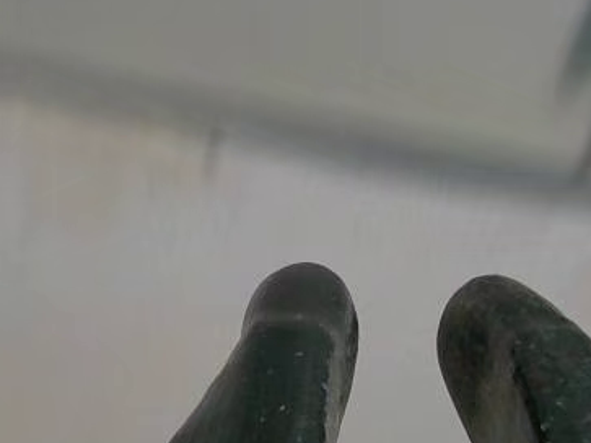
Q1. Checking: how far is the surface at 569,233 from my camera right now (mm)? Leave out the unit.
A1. 226

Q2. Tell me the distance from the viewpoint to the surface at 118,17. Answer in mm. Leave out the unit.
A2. 209

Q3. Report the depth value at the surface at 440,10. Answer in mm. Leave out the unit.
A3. 198

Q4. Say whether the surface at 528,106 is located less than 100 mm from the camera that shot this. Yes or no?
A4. No.

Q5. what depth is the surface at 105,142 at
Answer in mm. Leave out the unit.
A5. 228

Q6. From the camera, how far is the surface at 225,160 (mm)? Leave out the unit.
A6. 227

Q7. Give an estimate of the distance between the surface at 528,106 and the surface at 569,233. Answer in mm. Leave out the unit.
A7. 50

